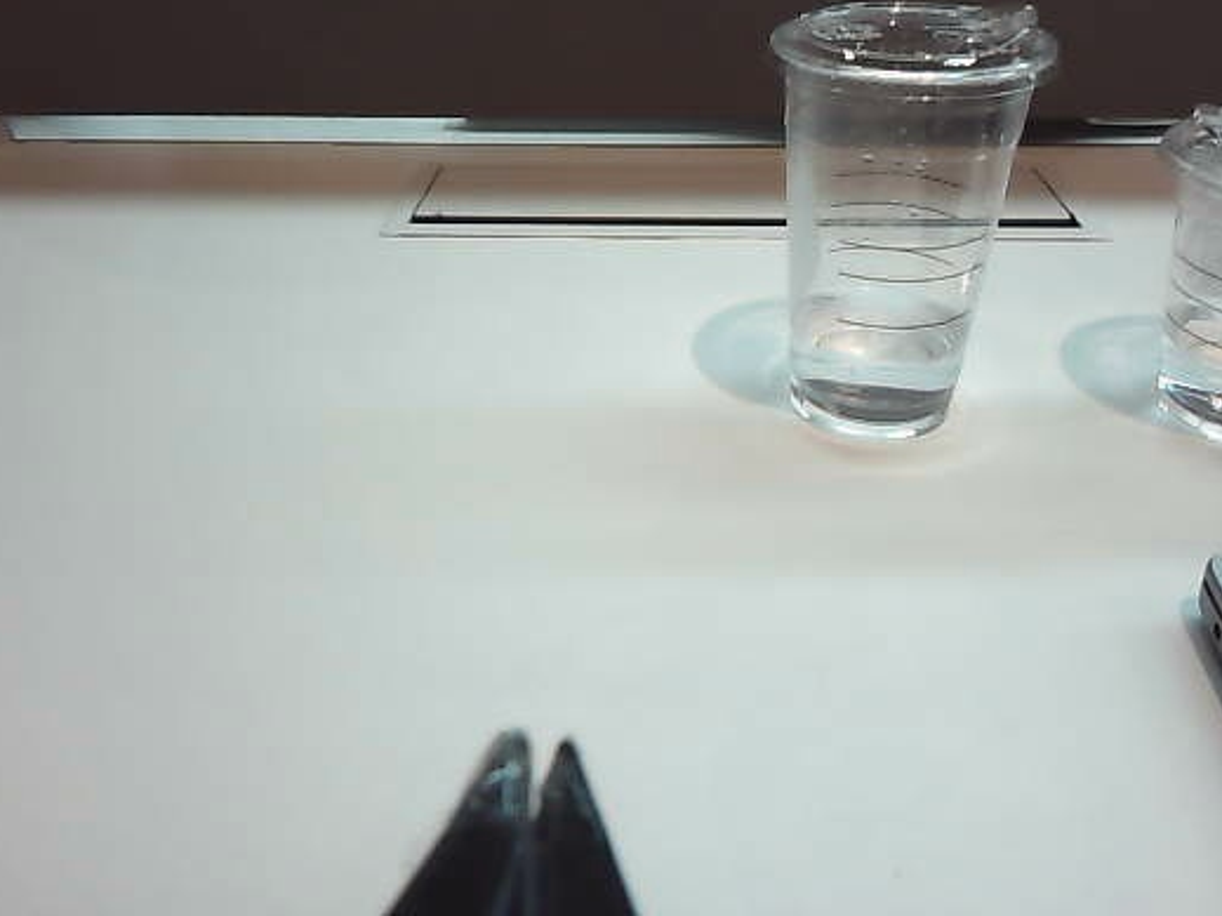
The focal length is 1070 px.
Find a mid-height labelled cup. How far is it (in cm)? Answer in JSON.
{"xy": [910, 93], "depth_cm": 33.5}
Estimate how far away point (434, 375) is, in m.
0.464
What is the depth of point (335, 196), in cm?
65.6
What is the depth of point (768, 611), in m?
0.336
